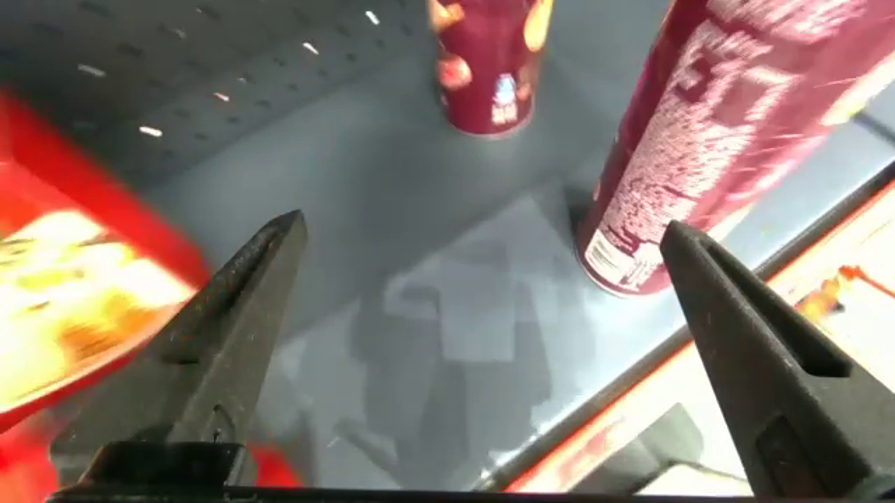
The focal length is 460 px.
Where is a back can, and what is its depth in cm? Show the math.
Pixel: (481, 70)
Edges: (438, 68), (539, 68)
Apparent size = 539 - 438 = 101 px
Physical size ≈ 6.5 cm
Depth = focal length · physical size / apparent size = 460 · 6.5 / 101 = 29.6 cm
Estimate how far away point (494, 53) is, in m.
0.273
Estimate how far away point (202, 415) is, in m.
0.073
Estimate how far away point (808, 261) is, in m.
0.267
